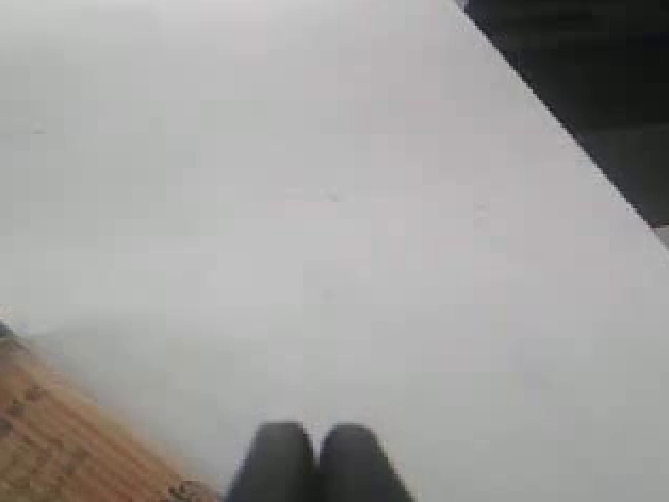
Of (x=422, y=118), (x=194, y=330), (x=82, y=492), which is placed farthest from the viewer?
(x=422, y=118)

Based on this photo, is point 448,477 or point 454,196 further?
point 454,196

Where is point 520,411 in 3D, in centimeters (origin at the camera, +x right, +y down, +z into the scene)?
(6.3, 5.5, 36.2)

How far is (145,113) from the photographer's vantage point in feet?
1.661

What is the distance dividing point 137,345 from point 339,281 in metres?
0.084

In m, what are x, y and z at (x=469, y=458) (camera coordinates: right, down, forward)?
(0.044, 0.067, 0.344)

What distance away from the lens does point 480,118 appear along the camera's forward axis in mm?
518

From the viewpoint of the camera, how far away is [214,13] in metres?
0.598

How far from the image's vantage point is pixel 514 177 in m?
0.477

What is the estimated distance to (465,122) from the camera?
514 mm

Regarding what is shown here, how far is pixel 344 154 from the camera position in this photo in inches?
19.12

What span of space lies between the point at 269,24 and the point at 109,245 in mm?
218

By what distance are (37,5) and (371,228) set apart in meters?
0.276

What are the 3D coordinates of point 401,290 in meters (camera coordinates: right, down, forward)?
(0.026, 0.015, 0.410)

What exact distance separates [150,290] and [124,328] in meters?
0.023

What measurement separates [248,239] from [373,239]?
52 mm

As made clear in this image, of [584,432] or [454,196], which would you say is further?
[454,196]

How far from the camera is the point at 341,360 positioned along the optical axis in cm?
37.7

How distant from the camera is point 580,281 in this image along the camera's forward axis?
419mm

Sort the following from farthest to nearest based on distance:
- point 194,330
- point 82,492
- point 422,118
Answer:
point 422,118, point 194,330, point 82,492

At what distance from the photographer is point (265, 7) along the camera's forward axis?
1.998ft

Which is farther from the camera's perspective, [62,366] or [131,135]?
[131,135]

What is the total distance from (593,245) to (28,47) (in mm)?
312
